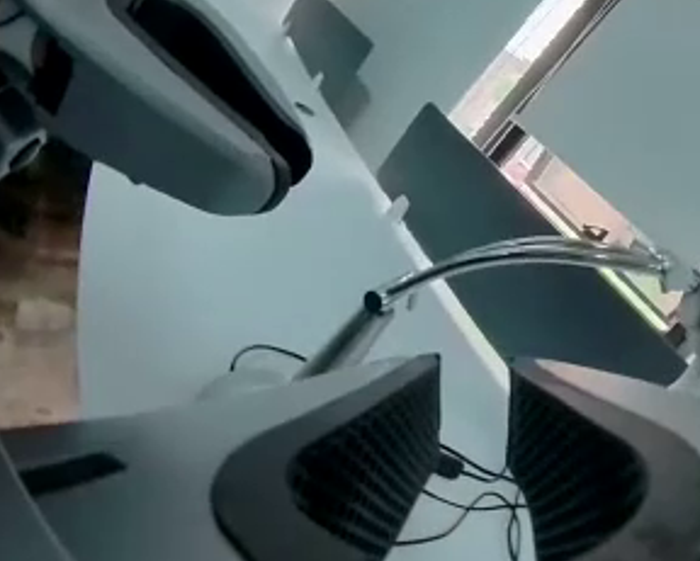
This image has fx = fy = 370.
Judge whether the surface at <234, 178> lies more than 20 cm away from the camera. nope
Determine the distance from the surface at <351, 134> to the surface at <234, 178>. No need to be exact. I get 127 cm.
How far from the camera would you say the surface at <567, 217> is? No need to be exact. 104 cm, roughly.
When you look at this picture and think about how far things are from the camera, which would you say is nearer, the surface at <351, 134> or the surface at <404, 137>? Pretty sure it's the surface at <404, 137>.
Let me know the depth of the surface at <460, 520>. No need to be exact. Looks like 40 cm.
